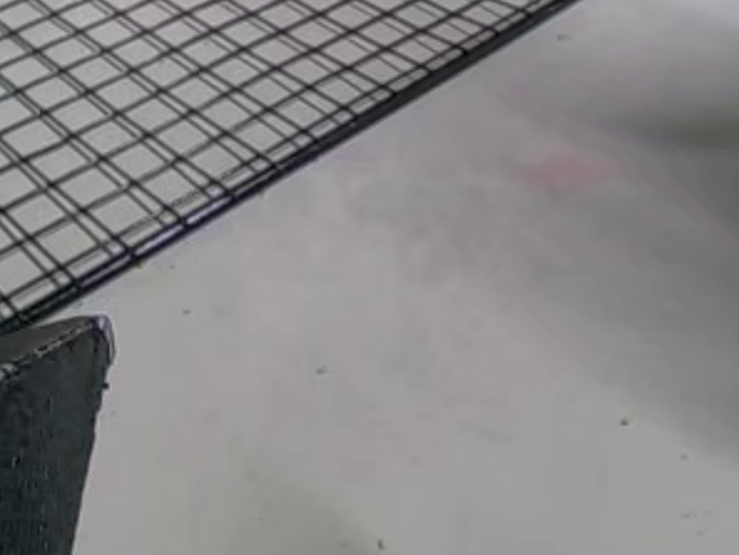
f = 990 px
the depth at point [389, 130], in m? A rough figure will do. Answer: Point [389, 130] sits about 0.22 meters away.
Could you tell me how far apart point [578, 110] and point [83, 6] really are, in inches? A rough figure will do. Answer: About 5 inches.
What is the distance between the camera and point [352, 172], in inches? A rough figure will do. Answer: About 8 inches.
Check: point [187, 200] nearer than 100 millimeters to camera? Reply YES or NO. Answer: NO
